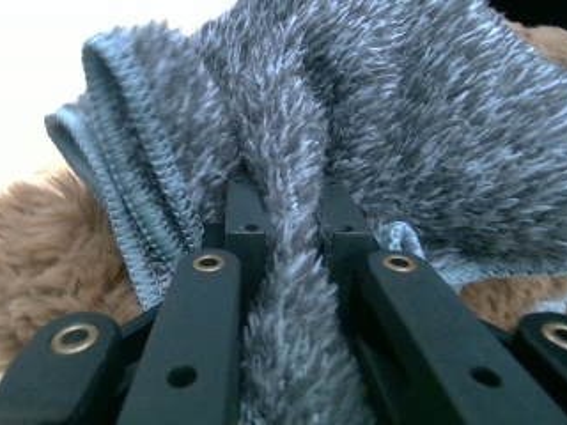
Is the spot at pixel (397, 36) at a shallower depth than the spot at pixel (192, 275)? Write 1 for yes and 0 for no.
0
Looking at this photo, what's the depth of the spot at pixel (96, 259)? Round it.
14cm
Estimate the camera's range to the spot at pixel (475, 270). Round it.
12cm
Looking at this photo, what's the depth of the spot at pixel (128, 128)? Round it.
10cm
